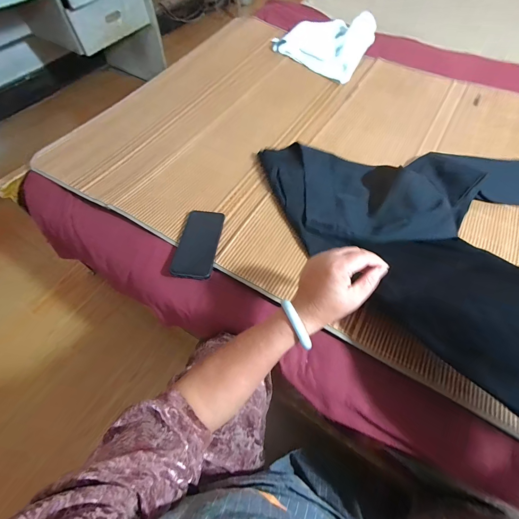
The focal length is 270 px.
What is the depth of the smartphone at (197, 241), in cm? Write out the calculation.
Edges: (204, 211), (188, 278)
Physical size across the view ≈ 14.0 cm
Size in pixels = √((204 - 188)² + (278 - 211)²) = 69 px
Depth = focal length × physical size / size in pixels = 270 × 14.0 / 69 = 54.8 cm
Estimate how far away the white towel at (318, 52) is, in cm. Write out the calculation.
Edges: (271, 41), (374, 40)
Physical size across the view ≈ 35.6 cm
Size in pixels = √((374 - 271)² + (41 - 40)²) = 103 px
Depth = focal length × physical size / size in pixels = 270 × 35.6 / 103 = 93.3 cm
